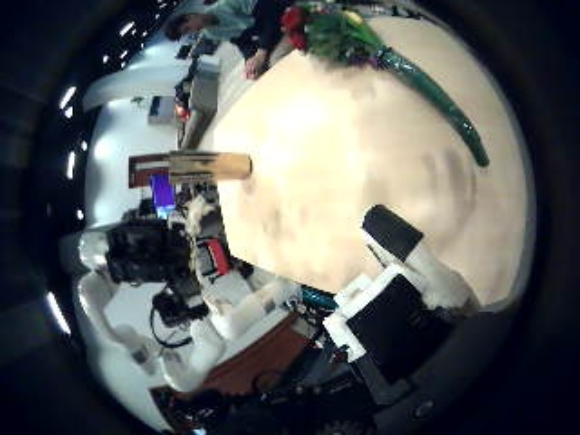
Input: Need the closer of point (x=227, y=312) and point (x=254, y=260) to the camera.
Output: point (x=227, y=312)
Input: How far are point (x=251, y=256) and point (x=254, y=260) from each other in millimetres? A rough figure will do. Spell it out.
Output: twenty-seven millimetres
Input: How far into the scene is point (x=251, y=256), counting from the camera in millimetres? A rough figure will do. Spell it out.
Output: six hundred eleven millimetres
Input: Does point (x=207, y=116) or point (x=212, y=241) sit farther from the camera?
Output: point (x=207, y=116)
Input: How far off is point (x=247, y=169) from whoever took this picture in millimetres? A rough figure will do. Spell it out.
Output: four hundred seventy millimetres
